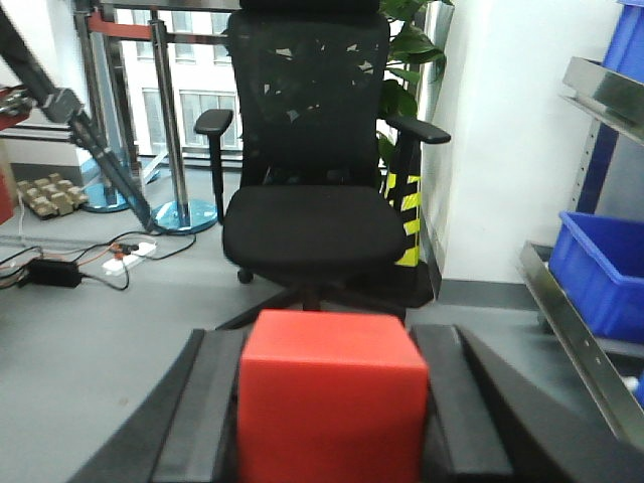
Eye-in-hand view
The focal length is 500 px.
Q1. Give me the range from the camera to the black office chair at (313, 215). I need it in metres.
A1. 1.407m.

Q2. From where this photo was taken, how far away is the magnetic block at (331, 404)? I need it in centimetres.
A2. 8.4cm.

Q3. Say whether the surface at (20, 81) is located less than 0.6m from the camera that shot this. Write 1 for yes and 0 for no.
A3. 0

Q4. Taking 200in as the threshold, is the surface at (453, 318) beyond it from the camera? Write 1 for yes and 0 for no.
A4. 0

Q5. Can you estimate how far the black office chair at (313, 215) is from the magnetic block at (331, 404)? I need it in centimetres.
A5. 132.4cm.

